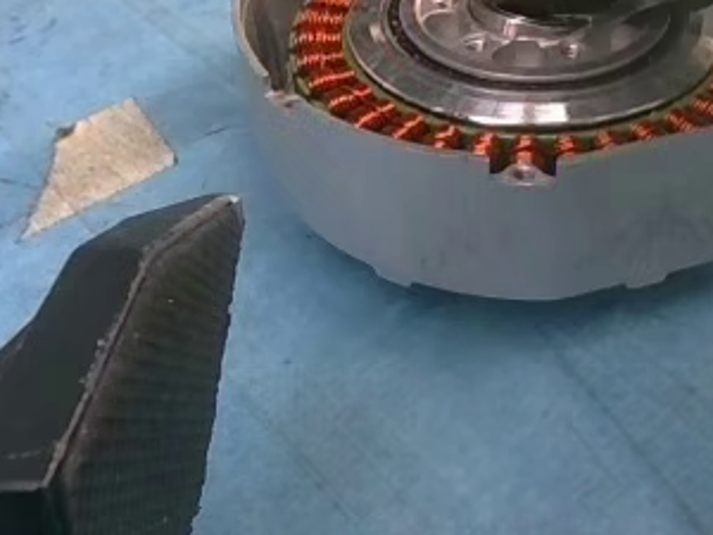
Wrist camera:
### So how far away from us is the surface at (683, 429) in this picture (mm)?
123 millimetres

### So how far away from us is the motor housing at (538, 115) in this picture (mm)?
124 millimetres

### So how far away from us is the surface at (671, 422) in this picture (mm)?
124 millimetres

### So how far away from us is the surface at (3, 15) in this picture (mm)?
210 millimetres

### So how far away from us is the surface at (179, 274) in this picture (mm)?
87 millimetres

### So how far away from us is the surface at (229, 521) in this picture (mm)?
117 millimetres

